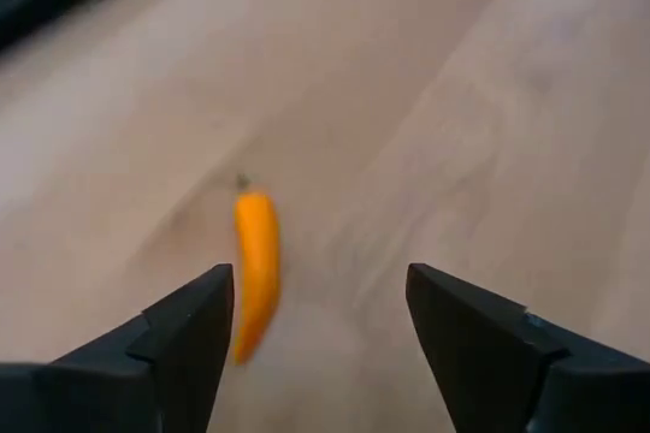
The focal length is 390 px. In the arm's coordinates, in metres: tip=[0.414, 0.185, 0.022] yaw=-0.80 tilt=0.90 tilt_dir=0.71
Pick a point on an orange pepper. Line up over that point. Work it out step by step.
Orange pepper: at (255, 274)
Going straight down, the gripper lands at: (313, 310)
Error right in the image ≈ -0.019 m
Error up in the image ≈ 0.008 m
Image right, in the arm's axes = (cos(yaw), sin(yaw)) = (cos(-0.80), sin(-0.80)) = (0.697, -0.717)
Image up, in the arm's axes = (-sin(yaw), cos(yaw)) = (0.717, 0.697)
Move = error right · image right + error up · image up = -0.019 · (0.697, -0.717) + 0.008 · (0.717, 0.697) = (-0.008, 0.019) m
Target = tip + move = (0.414, 0.185) + (-0.008, 0.019) = (0.406, 0.204) m
Length of the move = √((-0.008)² + 0.019²) = 0.021 m
Lined up already (within 0.02 m)? 0.021 ≥ 0.02, so no
